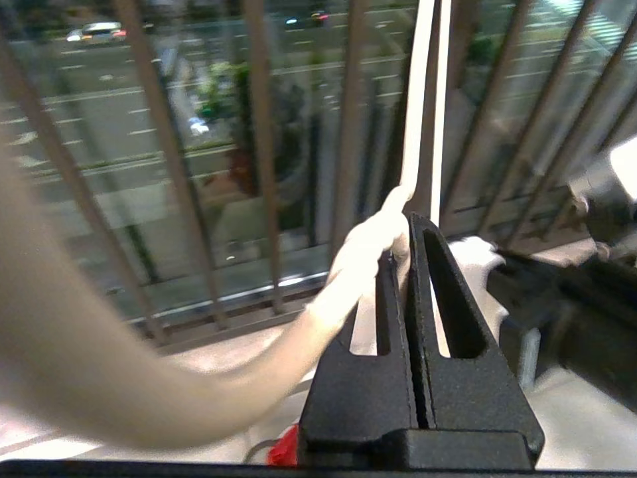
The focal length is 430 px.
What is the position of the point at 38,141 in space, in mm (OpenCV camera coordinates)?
(-354, -124, 580)

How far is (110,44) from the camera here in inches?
20.41

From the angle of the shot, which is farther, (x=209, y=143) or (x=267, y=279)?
(x=267, y=279)

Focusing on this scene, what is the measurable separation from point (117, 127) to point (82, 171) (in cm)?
9.1

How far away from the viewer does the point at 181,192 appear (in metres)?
0.708

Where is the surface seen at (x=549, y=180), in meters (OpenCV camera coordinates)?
(0.544, -0.140, 0.970)

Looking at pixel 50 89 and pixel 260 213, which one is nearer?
pixel 50 89

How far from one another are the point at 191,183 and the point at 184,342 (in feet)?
1.318

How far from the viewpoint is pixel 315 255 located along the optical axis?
0.969m

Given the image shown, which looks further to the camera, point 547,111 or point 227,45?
point 547,111

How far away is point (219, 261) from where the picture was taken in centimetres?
88.3

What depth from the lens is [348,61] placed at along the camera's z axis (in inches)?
23.92

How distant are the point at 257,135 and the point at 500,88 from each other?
1.399 ft

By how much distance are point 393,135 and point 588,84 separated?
404 mm

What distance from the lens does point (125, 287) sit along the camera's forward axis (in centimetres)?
83.3

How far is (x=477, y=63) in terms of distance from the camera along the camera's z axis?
0.674 m

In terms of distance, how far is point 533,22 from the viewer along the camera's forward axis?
0.645 metres
